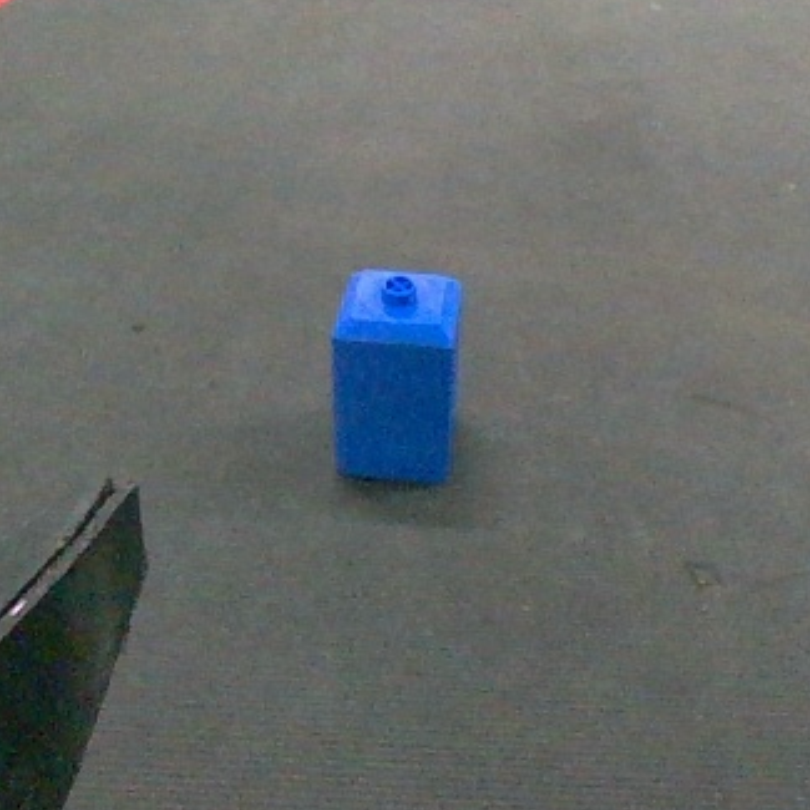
Question: How far past the fingertips, in the pointing direction, is the big blue container located at column 397, row 330, in meters?
Answer: 0.227 m.

Question: Side offset from my fingertips to the big blue container located at column 397, row 330, in meters?
Answer: 0.035 m left.

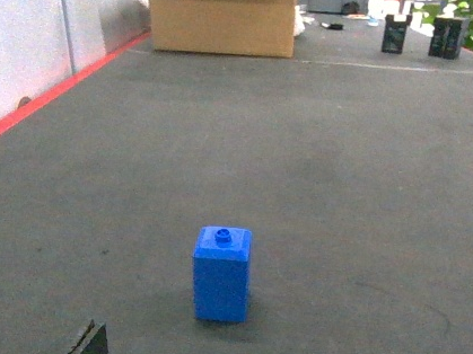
Question: How far past the fingertips, in the pointing direction, is the big blue container located at column 222, row 249, in meters?
Answer: 0.230 m.

Question: Side offset from my fingertips to the big blue container located at column 222, row 249, in meters?
Answer: 0.036 m left.

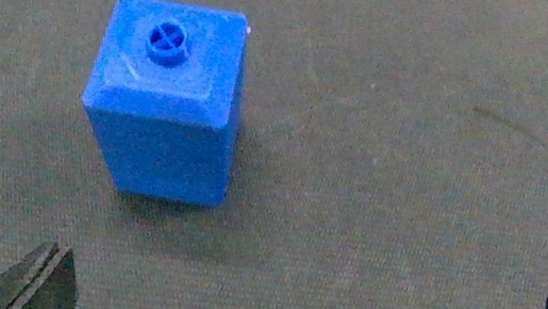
Question: How far past the fingertips, in the pointing direction, is the bright-blue plastic block located at column 161, row 96, in meters?
Answer: 0.081 m.

Question: Side offset from my fingertips to the bright-blue plastic block located at column 161, row 96, in meters?
Answer: 0.040 m left.

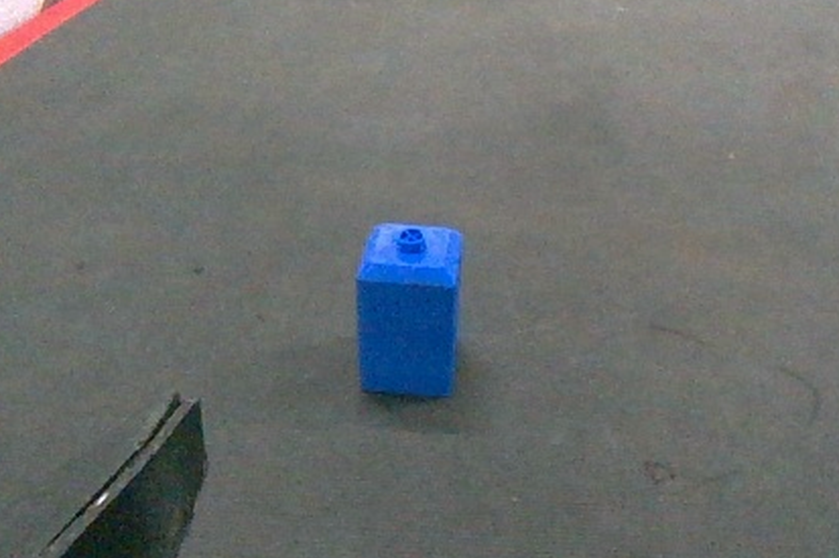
Question: How far past the fingertips, in the pointing direction, is the bright-blue plastic block located at column 411, row 266, in meters?
Answer: 0.230 m.

Question: Side offset from my fingertips to the bright-blue plastic block located at column 411, row 266, in meters?
Answer: 0.036 m left.

